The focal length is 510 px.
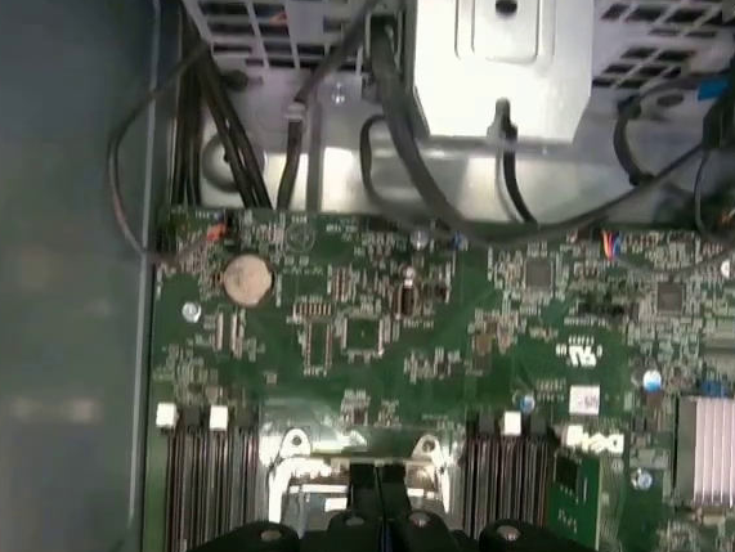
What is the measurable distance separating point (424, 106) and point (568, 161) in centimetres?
12.6

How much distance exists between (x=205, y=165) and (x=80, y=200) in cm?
8.3

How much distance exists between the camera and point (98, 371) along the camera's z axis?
16.9cm

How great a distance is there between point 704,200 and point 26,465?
276 mm

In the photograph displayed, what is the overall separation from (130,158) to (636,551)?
0.262 metres

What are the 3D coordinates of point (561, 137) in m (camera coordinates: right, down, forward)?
(0.052, -0.037, 0.139)

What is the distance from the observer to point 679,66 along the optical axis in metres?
0.207

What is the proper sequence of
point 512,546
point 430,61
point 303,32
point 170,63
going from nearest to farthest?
point 512,546, point 430,61, point 303,32, point 170,63

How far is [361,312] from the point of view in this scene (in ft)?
0.707

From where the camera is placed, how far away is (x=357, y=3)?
17.0 centimetres

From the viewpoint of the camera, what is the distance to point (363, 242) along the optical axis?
217 mm

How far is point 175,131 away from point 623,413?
0.232 metres

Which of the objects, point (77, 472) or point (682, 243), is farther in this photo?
point (682, 243)

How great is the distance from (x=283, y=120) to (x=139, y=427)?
147mm

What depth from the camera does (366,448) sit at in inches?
8.33

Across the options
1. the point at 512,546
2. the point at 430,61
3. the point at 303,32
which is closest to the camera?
the point at 512,546

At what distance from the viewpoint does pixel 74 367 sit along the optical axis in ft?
0.498

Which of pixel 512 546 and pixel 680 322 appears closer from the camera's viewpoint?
pixel 512 546

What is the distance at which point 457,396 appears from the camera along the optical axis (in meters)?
0.217

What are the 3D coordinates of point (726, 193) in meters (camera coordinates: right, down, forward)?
(0.163, -0.037, 0.237)

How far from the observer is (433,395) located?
21.6cm

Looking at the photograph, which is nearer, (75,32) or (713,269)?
(75,32)

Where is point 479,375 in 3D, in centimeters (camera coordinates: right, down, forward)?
(4.7, 4.2, 21.8)
